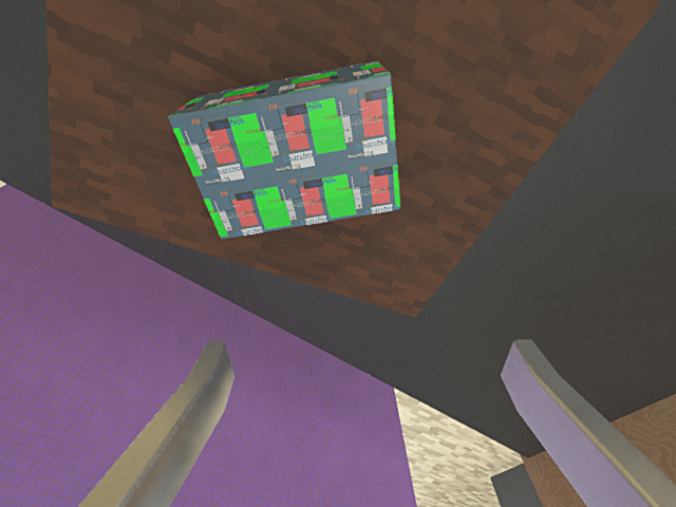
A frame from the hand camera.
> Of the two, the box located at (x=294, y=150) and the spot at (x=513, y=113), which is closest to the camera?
the box located at (x=294, y=150)
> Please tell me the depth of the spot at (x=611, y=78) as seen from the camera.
28.3 centimetres
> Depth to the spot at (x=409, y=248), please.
37.2 centimetres
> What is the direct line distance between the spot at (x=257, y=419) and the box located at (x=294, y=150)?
61.0 centimetres
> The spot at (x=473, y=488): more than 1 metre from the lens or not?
yes
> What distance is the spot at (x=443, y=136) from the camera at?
30.4 centimetres
